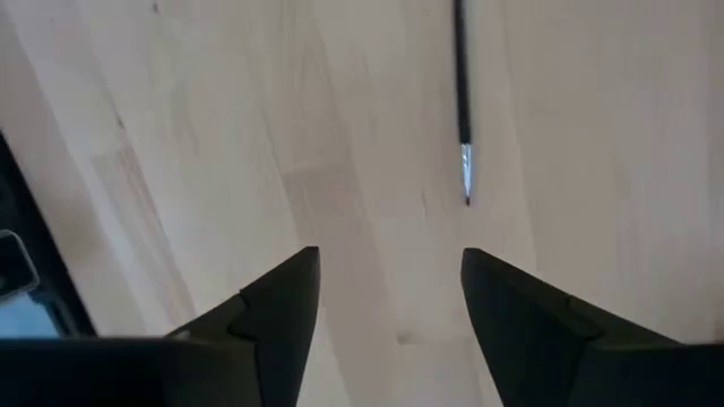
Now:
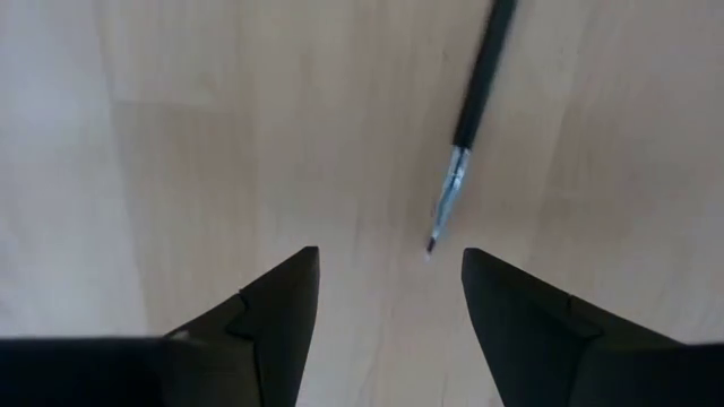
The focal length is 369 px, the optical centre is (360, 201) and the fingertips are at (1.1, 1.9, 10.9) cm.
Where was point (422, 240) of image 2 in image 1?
[461, 199]
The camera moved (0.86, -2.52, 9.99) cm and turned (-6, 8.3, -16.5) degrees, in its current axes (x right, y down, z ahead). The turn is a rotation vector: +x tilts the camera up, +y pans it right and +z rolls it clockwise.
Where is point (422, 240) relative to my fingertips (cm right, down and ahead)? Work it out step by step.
Same point in image 1: (461, 199)
Lens distortion: small
Corrected for the turn = (461, 199) rotated by (6, -8.3, 16.5) degrees = (408, 182)
Parallax in y = 182 - 240 = -58 px
Pixels from centre = 182 - 201 = -19 px
Depth = (focal length × move down - pixels from centre × move ahead) / parallax = (369 × (-2.52) - (-19) × 9.99) / (-58) = (-929.88 - (-189.81)) / (-58) = -740.07 / (-58) = 12.8 cm
Right of the camera = (x - centre x) × depth / focal length = (422 - 360) × 12.8 / 369 = 2.2 cm
Down from the camera = (y - centre y) × depth / focal length = (240 - 201) × 12.8 / 369 = 1.4 cm
From the fingertips = (right, down, depth) - fingertips = (2.2, 1.4, 12.8) - (1.1, 1.9, 10.9) = (1.1, -0.5, 1.9) cm
Is that point where the fingertips would close? no
